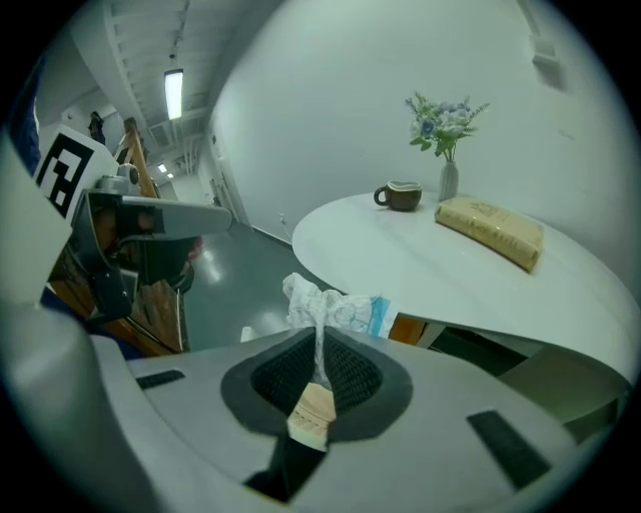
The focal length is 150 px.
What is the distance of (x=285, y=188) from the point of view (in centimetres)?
124.8

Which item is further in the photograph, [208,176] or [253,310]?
[208,176]

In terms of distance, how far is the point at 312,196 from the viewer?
1055mm

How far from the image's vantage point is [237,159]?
5.544 feet

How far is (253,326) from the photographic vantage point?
3.383ft

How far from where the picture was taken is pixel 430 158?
1.471 ft

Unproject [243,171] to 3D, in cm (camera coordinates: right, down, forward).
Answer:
(-100.0, -109.2, 172.3)

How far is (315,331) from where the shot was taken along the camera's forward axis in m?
0.10

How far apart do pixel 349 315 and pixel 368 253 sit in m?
0.15

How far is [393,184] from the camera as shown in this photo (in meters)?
0.35

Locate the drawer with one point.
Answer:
(407,328)

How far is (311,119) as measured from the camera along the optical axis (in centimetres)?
70.5

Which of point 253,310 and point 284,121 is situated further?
point 253,310

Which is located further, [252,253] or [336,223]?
[252,253]

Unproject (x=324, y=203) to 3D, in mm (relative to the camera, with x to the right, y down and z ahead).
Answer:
(27, -351, 1011)

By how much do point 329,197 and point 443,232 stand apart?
791 mm

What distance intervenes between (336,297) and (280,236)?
1.81m

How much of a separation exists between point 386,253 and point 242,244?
92.54 inches
